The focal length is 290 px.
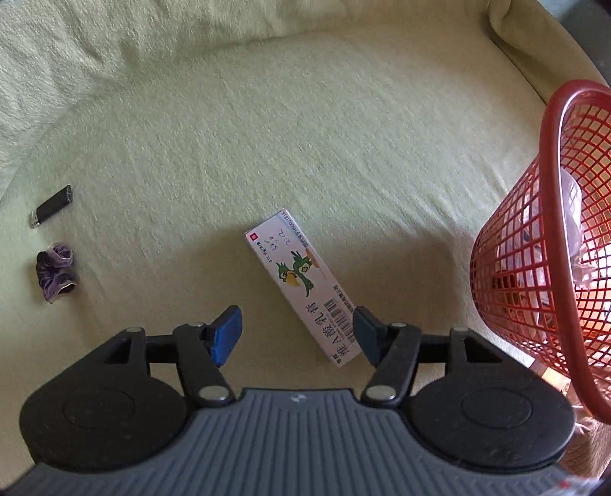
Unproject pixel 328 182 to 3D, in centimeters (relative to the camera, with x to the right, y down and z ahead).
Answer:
(1.9, -6.4, 25.4)

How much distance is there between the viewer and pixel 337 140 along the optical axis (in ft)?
0.86

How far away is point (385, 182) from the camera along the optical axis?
261 mm

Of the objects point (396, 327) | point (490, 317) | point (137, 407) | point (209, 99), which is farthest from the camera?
point (209, 99)

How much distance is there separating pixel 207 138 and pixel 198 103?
1.95 inches

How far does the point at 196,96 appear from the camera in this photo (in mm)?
256

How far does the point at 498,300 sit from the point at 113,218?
0.33 m

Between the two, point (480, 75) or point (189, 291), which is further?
point (480, 75)

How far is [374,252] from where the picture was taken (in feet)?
0.81

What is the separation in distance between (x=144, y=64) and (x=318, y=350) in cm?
35.3

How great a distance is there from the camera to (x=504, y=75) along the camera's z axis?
13.23 inches

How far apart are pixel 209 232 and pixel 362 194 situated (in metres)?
0.14

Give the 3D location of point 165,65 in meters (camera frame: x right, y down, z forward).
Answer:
(-0.167, -0.222, 0.251)

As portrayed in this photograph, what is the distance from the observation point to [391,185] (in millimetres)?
261

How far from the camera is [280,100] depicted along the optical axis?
0.27 m

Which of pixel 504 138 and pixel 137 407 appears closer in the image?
pixel 137 407

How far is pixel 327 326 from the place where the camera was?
0.741 feet

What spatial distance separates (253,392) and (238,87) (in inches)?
11.72

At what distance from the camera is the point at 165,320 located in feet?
0.71

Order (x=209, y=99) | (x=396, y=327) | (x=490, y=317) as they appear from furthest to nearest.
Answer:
(x=209, y=99)
(x=490, y=317)
(x=396, y=327)

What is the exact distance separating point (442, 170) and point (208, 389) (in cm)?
29.7

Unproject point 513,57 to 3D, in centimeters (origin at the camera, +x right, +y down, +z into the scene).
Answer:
(41.7, -39.7, 35.8)

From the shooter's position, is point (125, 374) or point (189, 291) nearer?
point (125, 374)
